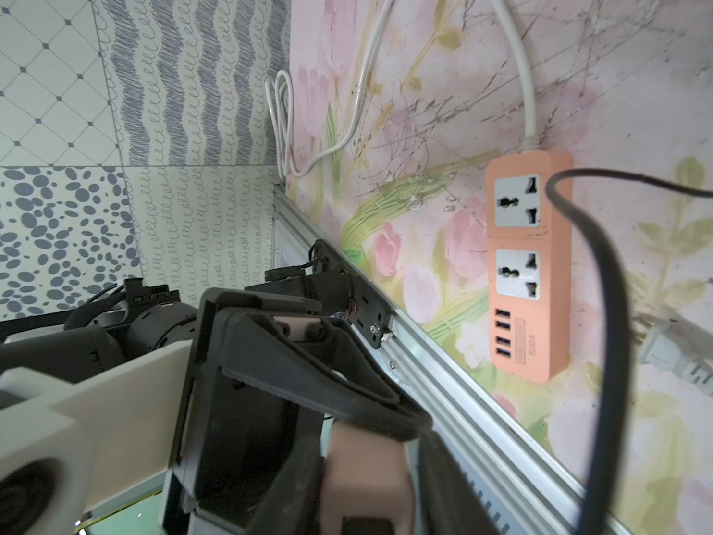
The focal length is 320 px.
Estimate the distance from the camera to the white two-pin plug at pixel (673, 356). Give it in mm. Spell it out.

one hundred eighty-two millimetres

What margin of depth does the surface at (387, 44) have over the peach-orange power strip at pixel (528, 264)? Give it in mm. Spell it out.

one hundred twenty-one millimetres

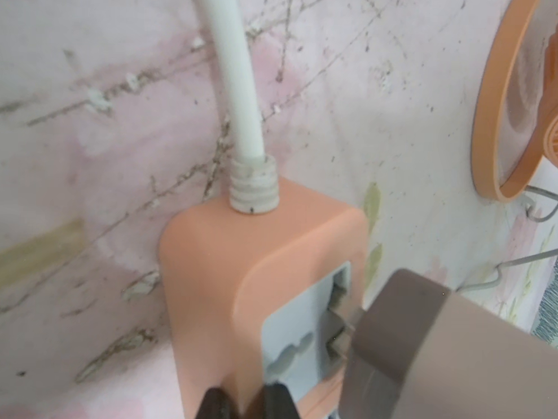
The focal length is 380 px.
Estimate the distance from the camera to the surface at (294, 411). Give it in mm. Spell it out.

eighty-seven millimetres

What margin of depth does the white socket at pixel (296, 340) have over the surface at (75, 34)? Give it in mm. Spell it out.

twenty-eight millimetres

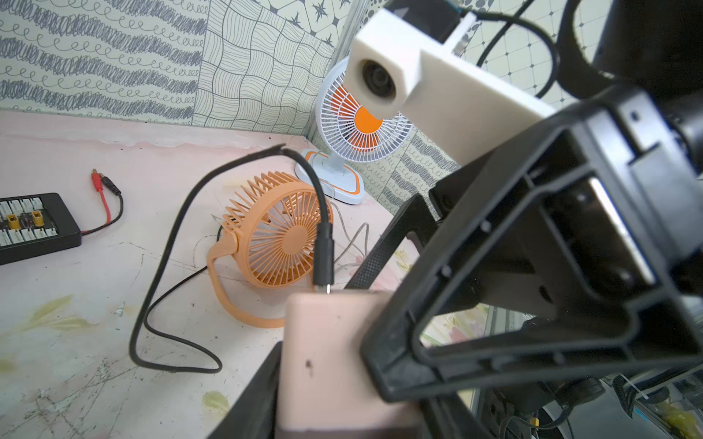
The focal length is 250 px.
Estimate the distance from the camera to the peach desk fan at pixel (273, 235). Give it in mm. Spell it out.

two hundred seventy-three millimetres

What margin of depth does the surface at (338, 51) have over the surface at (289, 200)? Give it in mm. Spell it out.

four hundred ninety-nine millimetres

